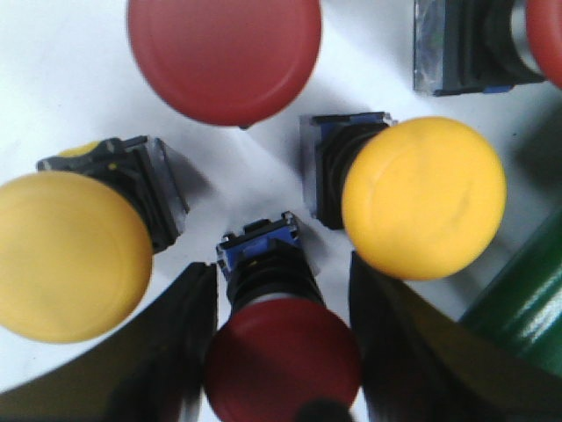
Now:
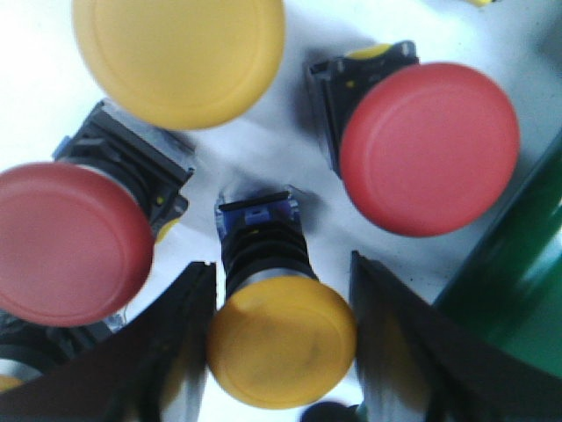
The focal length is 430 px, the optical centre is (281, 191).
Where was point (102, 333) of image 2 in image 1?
[171, 222]
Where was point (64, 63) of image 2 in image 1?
out of view
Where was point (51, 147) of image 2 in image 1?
hidden
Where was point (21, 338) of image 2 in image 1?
[110, 179]
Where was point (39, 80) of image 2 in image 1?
out of view
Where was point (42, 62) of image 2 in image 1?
out of view
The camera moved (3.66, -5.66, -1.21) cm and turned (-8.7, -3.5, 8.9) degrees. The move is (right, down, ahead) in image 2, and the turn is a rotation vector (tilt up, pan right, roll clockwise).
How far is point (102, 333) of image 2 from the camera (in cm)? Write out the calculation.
In image 1: (171, 222)
Lens distortion: small
Without the rotation = (171, 222) rotated by (8.7, 3.5, -8.9) degrees = (200, 171)
Shift in y = 171 − 333 = -162 px
Pixels from centre = 171 − 191 = -20 px
Depth = (focal length × move down − pixels from centre × move ahead) / shift = (430 × (-5.66) − (-20) × (-1.21)) / (-162) = (-2433.8 − 24.2) / (-162) = -2458 / (-162) = 15.2 cm
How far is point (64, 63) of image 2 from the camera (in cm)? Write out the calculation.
In image 1: out of view, so can't triangulate
Estimated depth ≈ 14.8 cm
